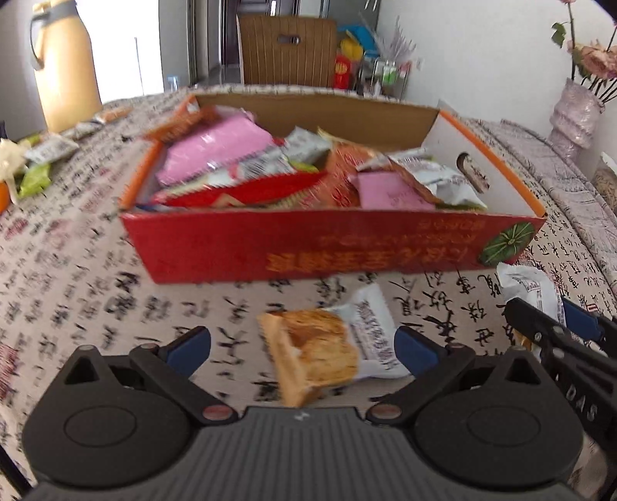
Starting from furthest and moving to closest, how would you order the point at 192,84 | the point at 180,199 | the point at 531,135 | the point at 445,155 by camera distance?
the point at 192,84 → the point at 531,135 → the point at 445,155 → the point at 180,199

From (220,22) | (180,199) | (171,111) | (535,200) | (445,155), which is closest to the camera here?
(180,199)

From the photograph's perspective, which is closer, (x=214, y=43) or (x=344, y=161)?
(x=344, y=161)

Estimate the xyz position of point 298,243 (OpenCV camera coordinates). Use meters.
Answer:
(-0.003, -0.008, 0.169)

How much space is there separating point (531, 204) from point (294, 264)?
21.8 centimetres

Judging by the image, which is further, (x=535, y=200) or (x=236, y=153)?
(x=535, y=200)

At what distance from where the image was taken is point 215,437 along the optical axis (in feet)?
0.161

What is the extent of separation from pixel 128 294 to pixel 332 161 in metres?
0.208

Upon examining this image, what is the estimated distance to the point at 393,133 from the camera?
343 mm

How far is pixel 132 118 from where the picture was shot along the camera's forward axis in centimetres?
40.4

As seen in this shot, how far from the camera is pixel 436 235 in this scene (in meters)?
0.176

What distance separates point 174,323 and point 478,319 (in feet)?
0.724

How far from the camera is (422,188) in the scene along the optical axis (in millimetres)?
185

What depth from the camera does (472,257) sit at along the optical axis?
0.205 m

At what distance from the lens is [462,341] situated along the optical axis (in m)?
0.178

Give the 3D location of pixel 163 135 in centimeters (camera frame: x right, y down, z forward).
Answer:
(-10.4, -9.2, 18.3)

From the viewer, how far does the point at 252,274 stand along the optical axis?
0.622ft

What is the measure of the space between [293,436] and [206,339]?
83 mm

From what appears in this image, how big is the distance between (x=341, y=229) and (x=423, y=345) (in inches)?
3.21

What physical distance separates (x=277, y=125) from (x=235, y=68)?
4.132 meters

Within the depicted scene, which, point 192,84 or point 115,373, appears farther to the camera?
point 192,84

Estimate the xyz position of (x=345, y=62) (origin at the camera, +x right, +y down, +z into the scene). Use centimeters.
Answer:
(26.9, -124.6, 151.4)

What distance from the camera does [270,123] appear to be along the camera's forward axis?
0.319 m
